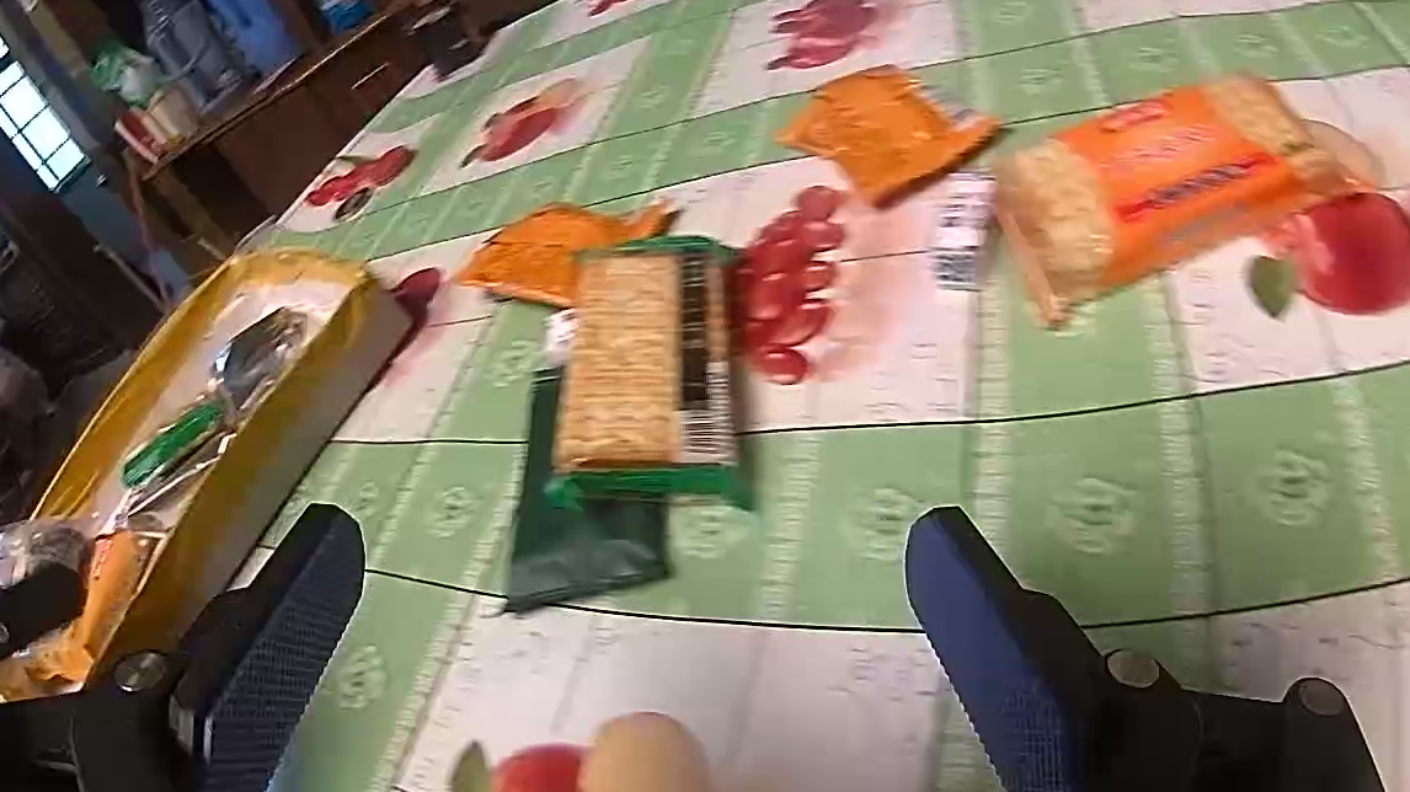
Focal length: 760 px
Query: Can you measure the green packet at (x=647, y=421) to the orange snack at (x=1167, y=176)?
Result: approximately 16.5 cm
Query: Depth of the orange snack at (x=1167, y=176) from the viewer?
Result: approximately 17.4 cm
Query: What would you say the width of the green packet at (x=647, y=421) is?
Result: approximately 4.7 cm
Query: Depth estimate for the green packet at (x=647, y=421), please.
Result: approximately 20.1 cm
